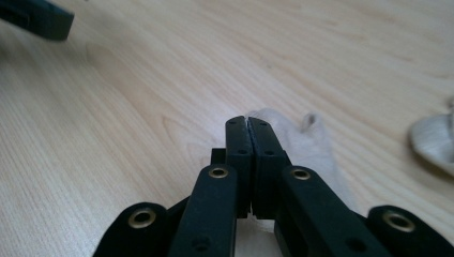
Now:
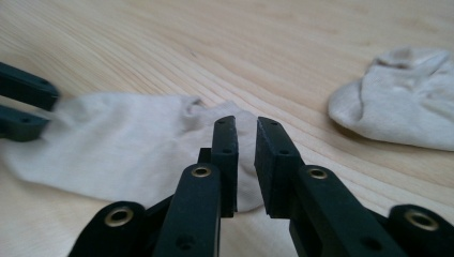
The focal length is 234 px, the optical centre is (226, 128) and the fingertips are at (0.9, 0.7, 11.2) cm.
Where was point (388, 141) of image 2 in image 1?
out of view
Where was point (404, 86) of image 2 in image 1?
out of view
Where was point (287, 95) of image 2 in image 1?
[365, 121]
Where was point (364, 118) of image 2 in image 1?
out of view
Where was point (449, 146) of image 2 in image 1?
out of view
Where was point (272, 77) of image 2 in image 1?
[349, 100]
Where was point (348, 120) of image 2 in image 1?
[439, 158]
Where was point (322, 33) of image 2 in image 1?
[396, 60]
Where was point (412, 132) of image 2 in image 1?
out of view
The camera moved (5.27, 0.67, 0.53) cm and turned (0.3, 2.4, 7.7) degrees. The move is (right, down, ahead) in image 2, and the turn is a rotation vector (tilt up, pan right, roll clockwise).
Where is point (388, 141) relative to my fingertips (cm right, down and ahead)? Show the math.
In image 1: out of view, so can't triangulate
Depth ≈ 14.5 cm
Right of the camera = (x - centre x) · depth / focal length = (388 - 226) · 14.5 / 234 = 10.0 cm
Down from the camera = (y - centre y) · depth / focal length = (141 - 128) · 14.5 / 234 = 0.8 cm
Offset = (right, down, depth) - fingertips = (10.0, 0.8, 14.5) - (0.9, 0.7, 11.2) = (9.1, 0.1, 3.3) cm
If I closed now, would that point be between the fingertips? no
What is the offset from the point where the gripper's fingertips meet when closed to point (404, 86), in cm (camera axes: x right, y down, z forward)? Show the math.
In image 1: out of view, so can't triangulate
Depth ≈ 16.1 cm
Right of the camera ≈ 12.4 cm
Down from the camera ≈ -2.9 cm
Offset = (right, down, depth) - fingertips = (12.4, -2.9, 16.1) - (0.9, 0.7, 11.2) = (11.5, -3.6, 4.9) cm
If I closed now, would that point be between the fingertips? no
